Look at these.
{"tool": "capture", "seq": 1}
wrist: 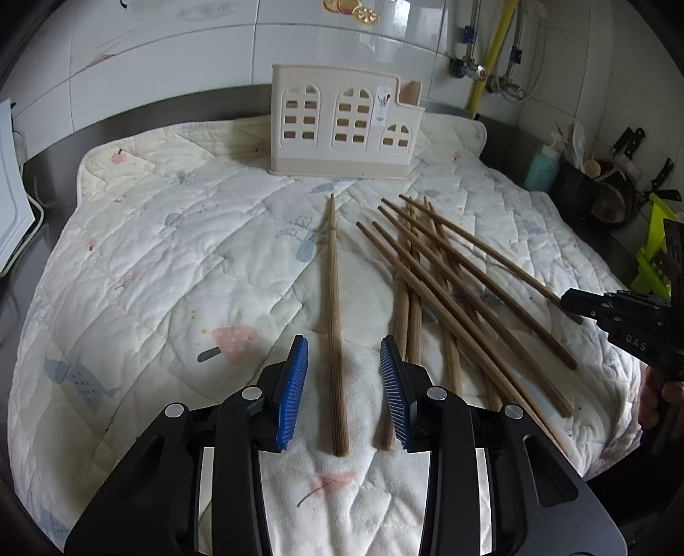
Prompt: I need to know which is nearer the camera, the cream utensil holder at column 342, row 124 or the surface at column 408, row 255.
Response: surface at column 408, row 255

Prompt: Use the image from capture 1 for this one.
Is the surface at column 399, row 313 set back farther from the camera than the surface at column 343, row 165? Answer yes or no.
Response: no

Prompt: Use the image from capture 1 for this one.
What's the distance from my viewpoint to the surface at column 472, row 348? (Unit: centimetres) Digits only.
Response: 14.4

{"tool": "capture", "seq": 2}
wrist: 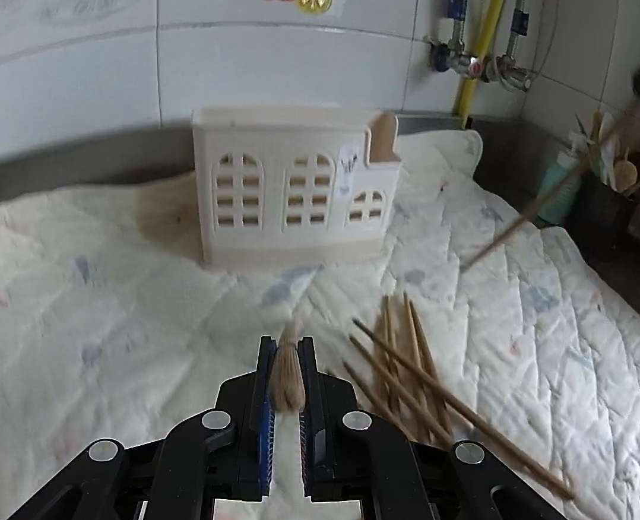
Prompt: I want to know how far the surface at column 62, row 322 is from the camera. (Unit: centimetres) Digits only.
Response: 25.6

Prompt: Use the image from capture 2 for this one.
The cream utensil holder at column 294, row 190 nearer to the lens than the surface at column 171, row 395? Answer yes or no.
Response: no

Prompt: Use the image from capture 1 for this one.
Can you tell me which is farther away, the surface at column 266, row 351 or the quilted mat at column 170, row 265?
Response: quilted mat at column 170, row 265

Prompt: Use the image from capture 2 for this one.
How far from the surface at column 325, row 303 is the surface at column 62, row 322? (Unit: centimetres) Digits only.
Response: 23.6

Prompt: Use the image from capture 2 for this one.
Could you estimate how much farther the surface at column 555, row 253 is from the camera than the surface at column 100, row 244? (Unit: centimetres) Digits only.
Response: 8.4

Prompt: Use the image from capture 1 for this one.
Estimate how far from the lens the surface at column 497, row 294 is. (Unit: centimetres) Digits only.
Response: 18.7

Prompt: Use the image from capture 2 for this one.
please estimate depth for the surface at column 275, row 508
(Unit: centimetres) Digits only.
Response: 17.7

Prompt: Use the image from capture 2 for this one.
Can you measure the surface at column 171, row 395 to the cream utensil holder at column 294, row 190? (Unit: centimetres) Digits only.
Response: 19.3

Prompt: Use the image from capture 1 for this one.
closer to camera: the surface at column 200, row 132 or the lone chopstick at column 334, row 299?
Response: lone chopstick at column 334, row 299

